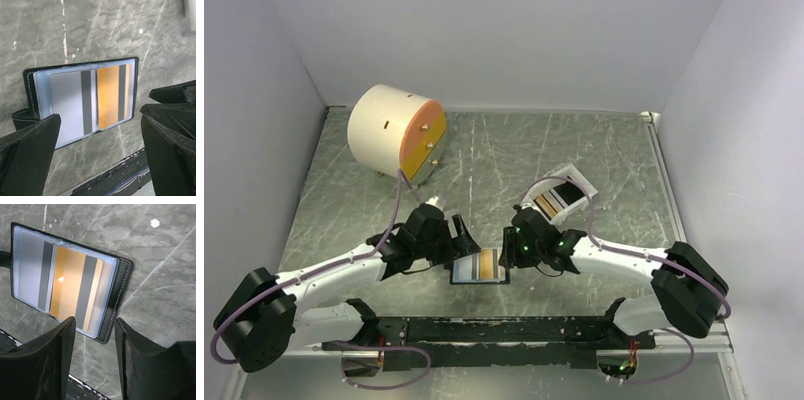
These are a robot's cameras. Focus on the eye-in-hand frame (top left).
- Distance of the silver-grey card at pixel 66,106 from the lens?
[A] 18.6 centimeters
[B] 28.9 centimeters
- A
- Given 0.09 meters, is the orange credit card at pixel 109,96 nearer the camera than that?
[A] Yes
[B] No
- B
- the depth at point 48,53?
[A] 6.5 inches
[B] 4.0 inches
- A
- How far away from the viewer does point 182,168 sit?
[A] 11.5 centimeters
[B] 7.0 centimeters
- B
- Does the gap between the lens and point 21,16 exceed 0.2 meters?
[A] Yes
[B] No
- B
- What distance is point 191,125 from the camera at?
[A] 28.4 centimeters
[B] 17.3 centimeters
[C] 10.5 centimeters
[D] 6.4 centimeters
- B
